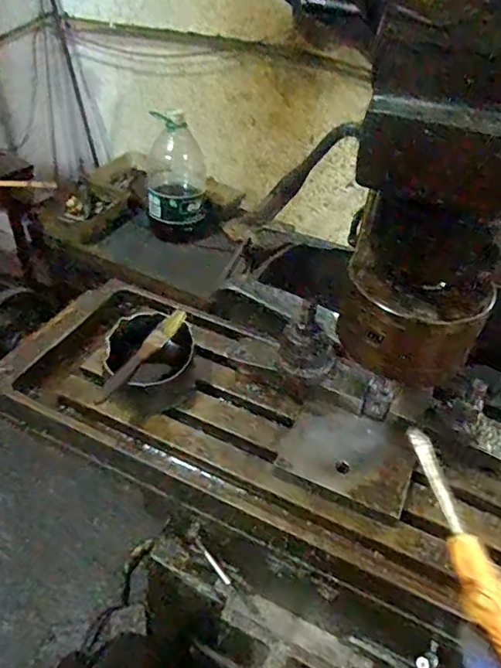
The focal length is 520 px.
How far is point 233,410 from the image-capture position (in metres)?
0.59

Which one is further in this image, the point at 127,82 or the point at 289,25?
the point at 127,82

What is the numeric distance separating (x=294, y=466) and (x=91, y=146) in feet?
6.29

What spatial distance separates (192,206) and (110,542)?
0.99 meters

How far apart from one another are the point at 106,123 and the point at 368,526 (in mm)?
1914

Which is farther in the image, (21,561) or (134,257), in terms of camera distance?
(134,257)

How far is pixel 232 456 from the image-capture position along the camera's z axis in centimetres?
54.1

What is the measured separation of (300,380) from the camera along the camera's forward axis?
0.56 m

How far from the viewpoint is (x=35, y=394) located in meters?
0.63

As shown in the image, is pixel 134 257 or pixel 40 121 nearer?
pixel 134 257

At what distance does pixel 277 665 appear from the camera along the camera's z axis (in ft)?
1.85

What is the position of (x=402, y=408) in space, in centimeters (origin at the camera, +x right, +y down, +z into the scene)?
(16.4, 8.0, 55.8)

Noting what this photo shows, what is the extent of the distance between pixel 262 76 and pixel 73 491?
135.7 cm

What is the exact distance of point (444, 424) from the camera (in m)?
0.55

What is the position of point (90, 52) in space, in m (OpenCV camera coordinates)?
(-0.558, -0.983, 1.813)

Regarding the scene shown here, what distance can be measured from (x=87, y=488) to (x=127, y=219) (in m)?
0.81

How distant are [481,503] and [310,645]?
9.53 inches

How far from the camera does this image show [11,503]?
4.602 feet

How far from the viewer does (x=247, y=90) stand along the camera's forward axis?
1.69 metres

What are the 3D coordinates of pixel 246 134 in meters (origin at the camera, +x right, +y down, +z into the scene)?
(-0.015, -0.709, 1.846)

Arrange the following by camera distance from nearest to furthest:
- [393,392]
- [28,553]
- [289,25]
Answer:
[393,392] → [28,553] → [289,25]

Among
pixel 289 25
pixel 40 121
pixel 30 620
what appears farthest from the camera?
pixel 40 121

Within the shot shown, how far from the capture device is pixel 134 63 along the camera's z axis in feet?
5.94
